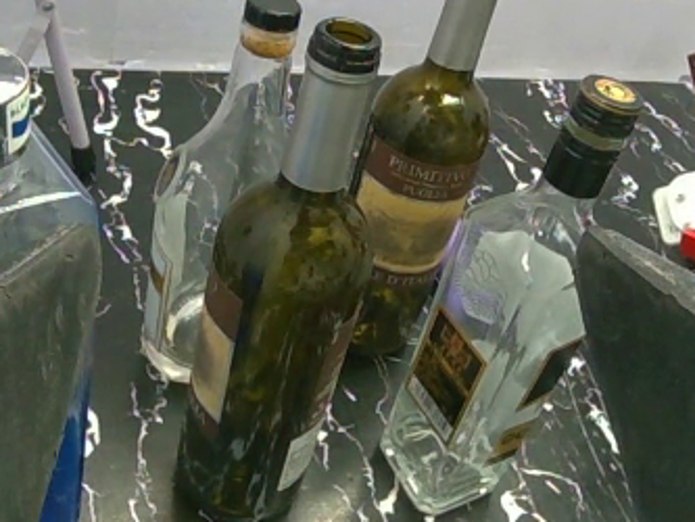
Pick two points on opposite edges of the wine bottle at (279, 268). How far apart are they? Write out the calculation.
Actual span ≈ 6.9 cm
Opposite edges: (214, 250), (360, 292)
Apparent span = √((360 − 214)² + (292 − 250)²) = 152 px
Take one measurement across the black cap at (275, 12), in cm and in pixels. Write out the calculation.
Actual span ≈ 2.8 cm
Opposite edges: (244, 7), (300, 16)
Apparent span = √((300 − 244)² + (16 − 7)²) = 57 px
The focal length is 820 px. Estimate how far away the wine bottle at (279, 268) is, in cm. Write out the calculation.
Depth = focal length × actual span ÷ apparent span = 820 × 6.9 ÷ 152 = 37.2 cm
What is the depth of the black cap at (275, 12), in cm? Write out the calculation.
Depth = focal length × actual span ÷ apparent span = 820 × 2.8 ÷ 57 = 40.3 cm
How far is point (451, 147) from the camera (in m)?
0.479
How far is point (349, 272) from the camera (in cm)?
36.6
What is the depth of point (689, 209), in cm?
53.8
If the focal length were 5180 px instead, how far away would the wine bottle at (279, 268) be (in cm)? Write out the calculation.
Depth = focal length × actual span ÷ apparent span = 5180 × 6.9 ÷ 152 = 235.1 cm
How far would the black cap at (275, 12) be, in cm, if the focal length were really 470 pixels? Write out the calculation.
Depth = focal length × actual span ÷ apparent span = 470 × 2.8 ÷ 57 = 23.1 cm
